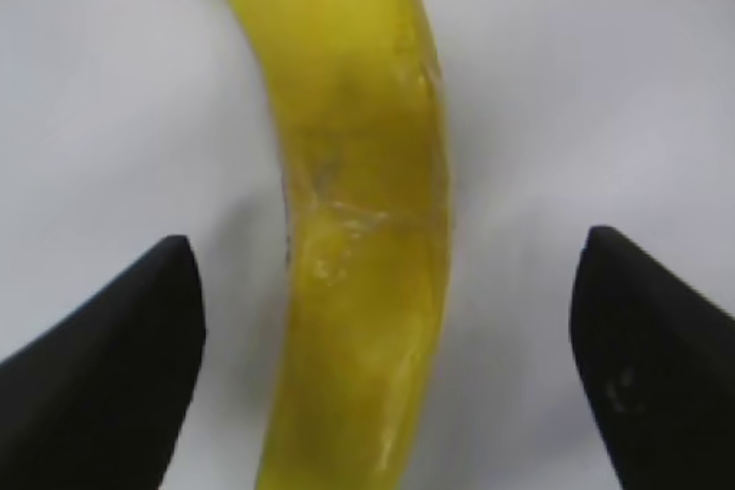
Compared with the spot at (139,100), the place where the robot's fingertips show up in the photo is lower.
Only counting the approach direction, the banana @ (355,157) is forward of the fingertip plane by 1.5 centimetres.
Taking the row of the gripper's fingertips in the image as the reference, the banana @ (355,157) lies above it.
